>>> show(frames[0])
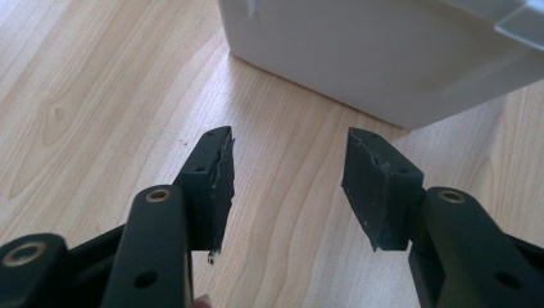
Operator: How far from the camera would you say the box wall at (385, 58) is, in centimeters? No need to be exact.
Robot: It's roughly 13 centimeters from the lens.
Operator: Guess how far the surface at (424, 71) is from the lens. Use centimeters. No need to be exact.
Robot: Approximately 13 centimeters.
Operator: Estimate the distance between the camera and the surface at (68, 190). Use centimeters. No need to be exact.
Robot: I'd estimate 19 centimeters.
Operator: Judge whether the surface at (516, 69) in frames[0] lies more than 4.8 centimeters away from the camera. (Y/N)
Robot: Y.
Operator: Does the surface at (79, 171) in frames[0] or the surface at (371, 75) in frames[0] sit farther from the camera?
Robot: That would be the surface at (79, 171) in frames[0].
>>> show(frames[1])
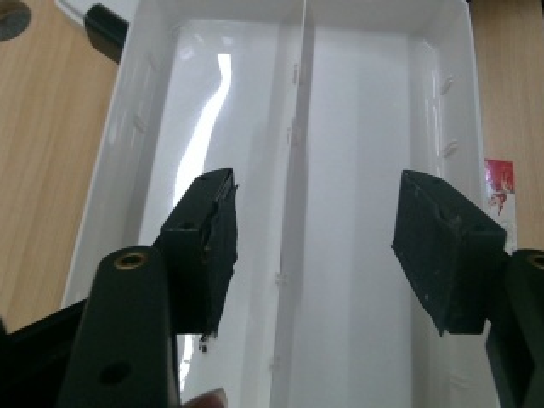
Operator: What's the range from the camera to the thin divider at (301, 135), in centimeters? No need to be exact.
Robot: It's 20 centimeters away.
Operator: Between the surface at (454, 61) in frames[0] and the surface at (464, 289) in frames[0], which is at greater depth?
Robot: The surface at (454, 61) in frames[0] is farther.
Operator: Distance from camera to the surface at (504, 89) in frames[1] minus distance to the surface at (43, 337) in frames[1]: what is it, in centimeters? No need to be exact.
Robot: It's 26 centimeters deeper.
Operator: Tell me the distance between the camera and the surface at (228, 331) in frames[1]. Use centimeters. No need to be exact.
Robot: Roughly 17 centimeters from the viewpoint.
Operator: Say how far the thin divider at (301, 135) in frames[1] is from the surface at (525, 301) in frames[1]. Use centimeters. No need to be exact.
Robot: Estimated: 15 centimeters.
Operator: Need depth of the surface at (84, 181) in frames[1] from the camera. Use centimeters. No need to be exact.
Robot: 32 centimeters, roughly.
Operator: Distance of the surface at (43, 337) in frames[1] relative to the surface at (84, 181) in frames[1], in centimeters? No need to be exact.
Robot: About 27 centimeters.
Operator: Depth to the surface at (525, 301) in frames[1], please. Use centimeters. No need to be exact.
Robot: Approximately 6 centimeters.
